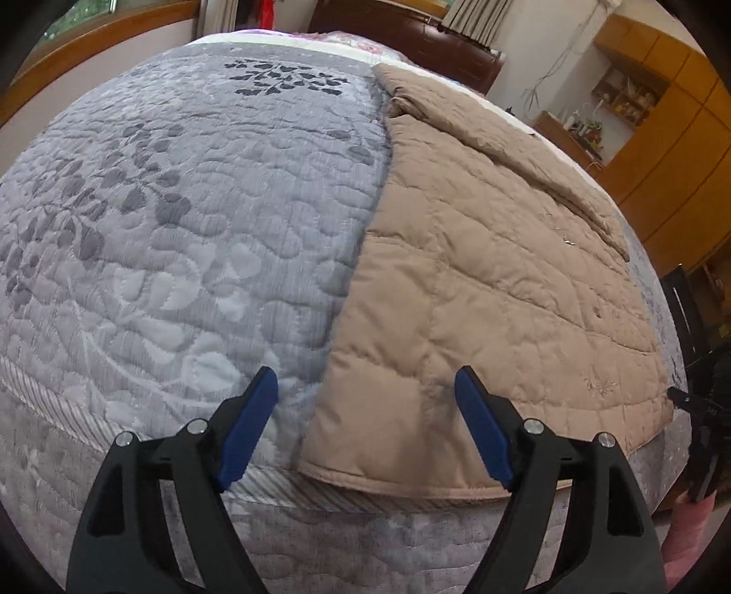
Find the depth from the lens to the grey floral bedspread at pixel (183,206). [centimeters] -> 12.6 cm
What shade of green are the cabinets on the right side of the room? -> The cabinets are not green; they are an orange-brown wood colour.
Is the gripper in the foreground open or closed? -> It is open.
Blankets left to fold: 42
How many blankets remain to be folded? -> 42 blankets.
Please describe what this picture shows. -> The picture shows a gripper with blue-tipped fingers in front of a bed covered with a grey floral bedspread, on which a tan quilted item is spread out, with wooden cabinets in the background.
